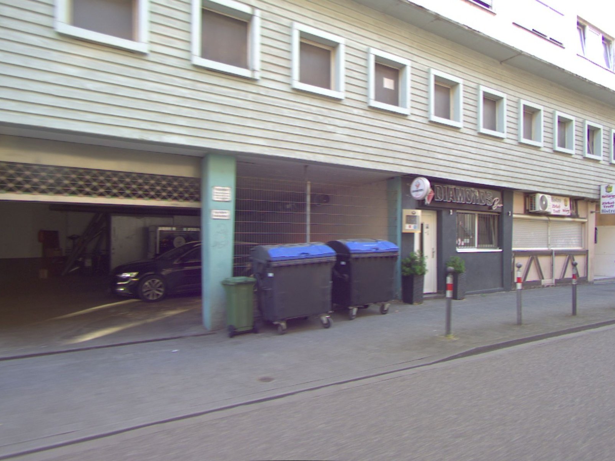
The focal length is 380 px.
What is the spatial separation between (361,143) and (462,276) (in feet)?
15.9

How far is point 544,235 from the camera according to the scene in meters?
12.8

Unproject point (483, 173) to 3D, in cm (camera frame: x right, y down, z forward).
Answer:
(473, -147, 1035)

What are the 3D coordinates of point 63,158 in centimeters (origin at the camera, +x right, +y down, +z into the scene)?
(-380, -108, 581)

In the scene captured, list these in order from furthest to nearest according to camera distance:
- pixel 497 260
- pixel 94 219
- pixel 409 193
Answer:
pixel 94 219
pixel 497 260
pixel 409 193

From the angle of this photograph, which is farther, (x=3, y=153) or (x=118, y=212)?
(x=118, y=212)

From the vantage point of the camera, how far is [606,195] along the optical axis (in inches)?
531

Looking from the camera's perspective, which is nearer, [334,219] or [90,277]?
[334,219]

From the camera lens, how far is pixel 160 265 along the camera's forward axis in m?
9.53

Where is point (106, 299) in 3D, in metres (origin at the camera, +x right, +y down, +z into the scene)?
(-4.92, 1.63, 9.10)

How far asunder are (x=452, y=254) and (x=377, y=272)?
3.37m

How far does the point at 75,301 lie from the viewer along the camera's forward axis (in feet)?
29.1

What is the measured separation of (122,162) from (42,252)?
424 inches

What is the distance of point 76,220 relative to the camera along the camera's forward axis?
16063mm

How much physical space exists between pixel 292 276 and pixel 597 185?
13023 millimetres

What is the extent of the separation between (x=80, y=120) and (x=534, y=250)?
41.8ft

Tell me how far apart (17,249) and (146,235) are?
174 inches

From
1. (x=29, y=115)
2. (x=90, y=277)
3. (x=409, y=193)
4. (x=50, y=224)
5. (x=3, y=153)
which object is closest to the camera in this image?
(x=29, y=115)

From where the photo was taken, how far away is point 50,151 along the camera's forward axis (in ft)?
18.8

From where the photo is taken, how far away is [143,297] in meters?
9.46

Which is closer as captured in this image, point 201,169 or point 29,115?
point 29,115

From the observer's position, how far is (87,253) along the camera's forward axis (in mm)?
14667

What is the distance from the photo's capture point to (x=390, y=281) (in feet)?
24.8
